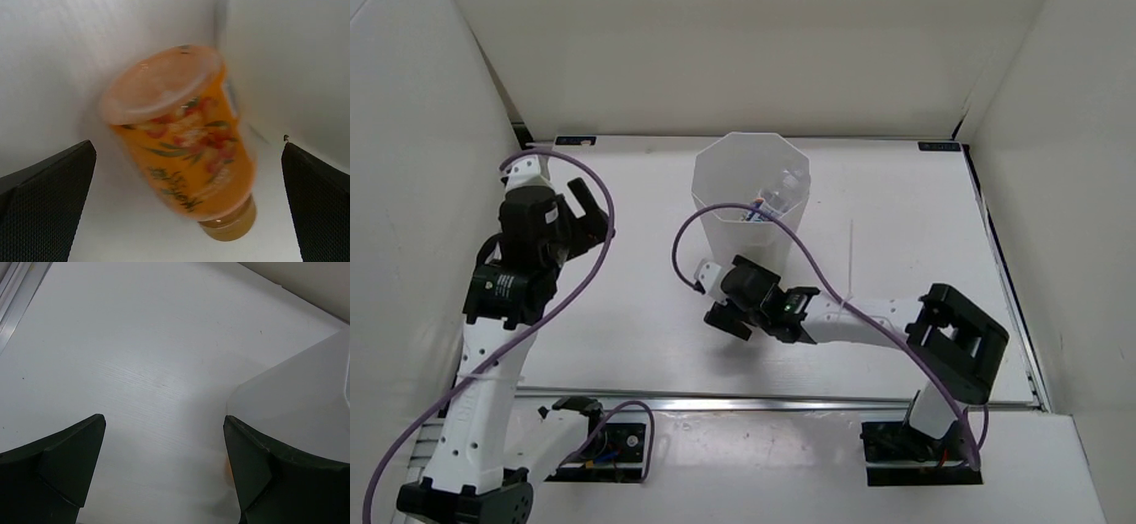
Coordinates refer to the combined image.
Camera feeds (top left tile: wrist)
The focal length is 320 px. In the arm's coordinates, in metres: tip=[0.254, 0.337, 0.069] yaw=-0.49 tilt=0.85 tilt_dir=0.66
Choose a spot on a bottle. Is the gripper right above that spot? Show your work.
Bottle: pixel (185, 135)
Going straight down, the gripper lands at: (186, 150)
Offset right in the picture ~ -0.007 m
Offset up in the picture ~ 0.010 m
Picture right, in the arm's axes = (cos(yaw), sin(yaw)) = (cos(-0.49), sin(-0.49)) = (0.882, -0.471)
Picture up, in the arm's axes = (-sin(yaw), cos(yaw)) = (0.471, 0.882)
Move = offset right * picture right + offset up * picture up = -0.007 * (0.882, -0.471) + 0.010 * (0.471, 0.882) = (-0.001, 0.012) m
Goal = tip + move = (0.254, 0.337) + (-0.001, 0.012) = (0.253, 0.349) m
Distance to move = sqrt((-0.001)**2 + 0.012**2) = 0.012 m
Lined up (within 0.02 m)? 0.012 < 0.02, so yes
